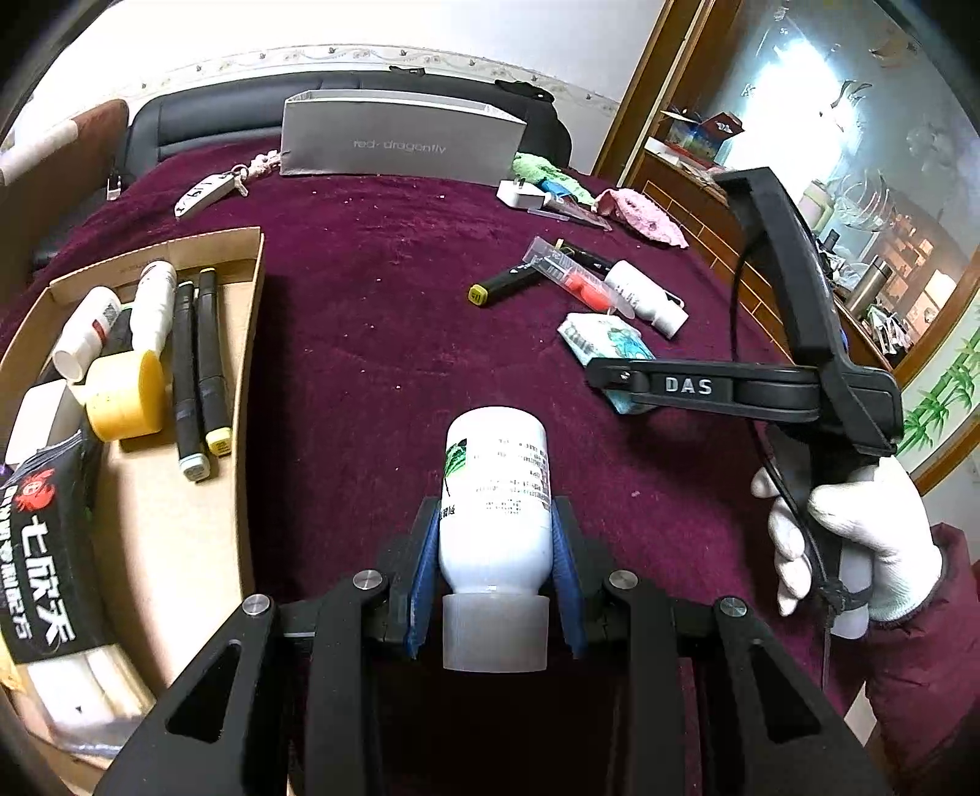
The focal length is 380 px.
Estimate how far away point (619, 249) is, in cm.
41.7
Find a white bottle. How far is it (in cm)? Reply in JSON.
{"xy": [495, 526], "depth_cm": 9.8}
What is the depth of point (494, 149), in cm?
38.0
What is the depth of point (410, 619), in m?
0.069
